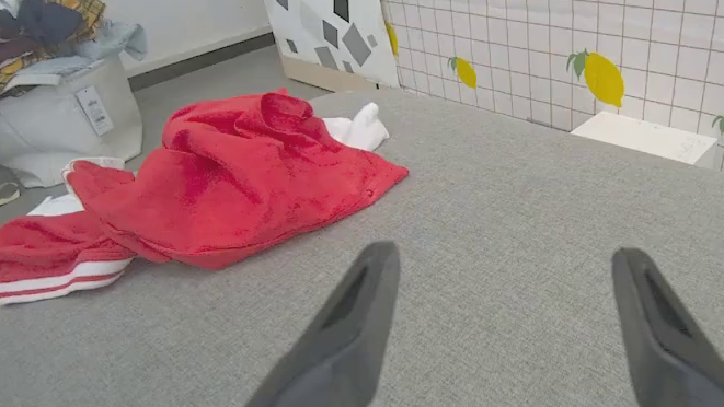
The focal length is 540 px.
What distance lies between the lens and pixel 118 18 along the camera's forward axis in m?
1.869

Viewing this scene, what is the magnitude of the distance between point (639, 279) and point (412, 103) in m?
0.481

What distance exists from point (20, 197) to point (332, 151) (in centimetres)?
130.6

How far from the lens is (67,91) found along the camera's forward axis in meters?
1.349

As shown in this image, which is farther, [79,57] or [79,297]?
[79,57]

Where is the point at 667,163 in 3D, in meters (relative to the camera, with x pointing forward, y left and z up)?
(0.356, -0.221, 0.029)

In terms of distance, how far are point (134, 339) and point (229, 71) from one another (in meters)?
1.739

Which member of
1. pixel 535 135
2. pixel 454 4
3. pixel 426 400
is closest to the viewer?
pixel 426 400

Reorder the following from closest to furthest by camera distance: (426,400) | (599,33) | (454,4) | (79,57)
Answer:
(426,400) < (599,33) < (454,4) < (79,57)

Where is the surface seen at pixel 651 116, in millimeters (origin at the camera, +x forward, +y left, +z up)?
(845, -492, 151)

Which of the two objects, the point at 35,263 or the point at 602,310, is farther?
the point at 35,263

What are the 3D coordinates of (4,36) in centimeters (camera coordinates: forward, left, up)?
(127.2, 71.8, 34.3)

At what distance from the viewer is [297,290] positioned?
31.6 cm

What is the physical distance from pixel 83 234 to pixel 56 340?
2.88 inches

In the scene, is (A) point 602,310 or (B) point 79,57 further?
(B) point 79,57

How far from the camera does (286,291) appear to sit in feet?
1.040

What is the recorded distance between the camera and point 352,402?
0.271ft

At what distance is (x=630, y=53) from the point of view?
2.706ft

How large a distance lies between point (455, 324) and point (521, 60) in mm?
867

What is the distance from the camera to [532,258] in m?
0.290

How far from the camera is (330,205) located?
35.8 centimetres

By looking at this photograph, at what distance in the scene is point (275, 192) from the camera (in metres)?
0.338

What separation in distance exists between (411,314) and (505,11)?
0.868 meters
